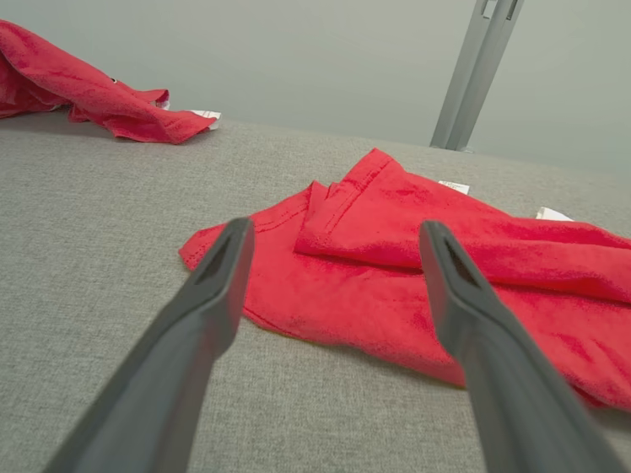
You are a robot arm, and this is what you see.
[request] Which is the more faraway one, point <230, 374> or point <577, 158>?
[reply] Point <577, 158>.
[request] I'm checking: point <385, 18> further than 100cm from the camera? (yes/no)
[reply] No.
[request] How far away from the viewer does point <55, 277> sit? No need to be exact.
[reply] Approximately 22cm.
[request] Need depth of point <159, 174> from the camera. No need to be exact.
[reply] Approximately 31cm.
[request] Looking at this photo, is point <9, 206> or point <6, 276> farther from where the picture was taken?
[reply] Point <9, 206>.
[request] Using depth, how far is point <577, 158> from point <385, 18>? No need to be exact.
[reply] Approximately 46cm.
